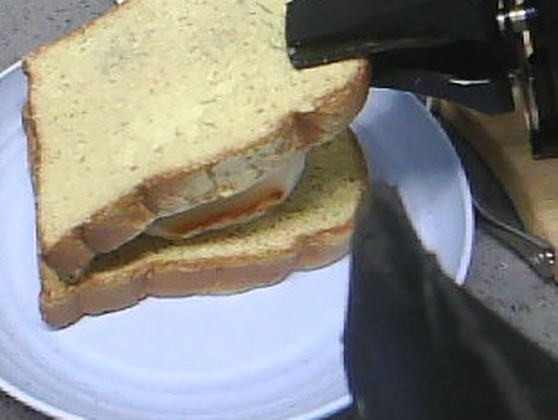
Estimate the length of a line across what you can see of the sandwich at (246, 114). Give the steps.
True span ≈ 13.7 cm
Edge pixels: (29, 157), (368, 90)
Apparent span = √((368 − 29)² + (157 − 90)²) = 346 px
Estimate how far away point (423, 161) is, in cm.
37.7
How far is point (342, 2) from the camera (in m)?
0.31
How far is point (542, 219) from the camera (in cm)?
36.0
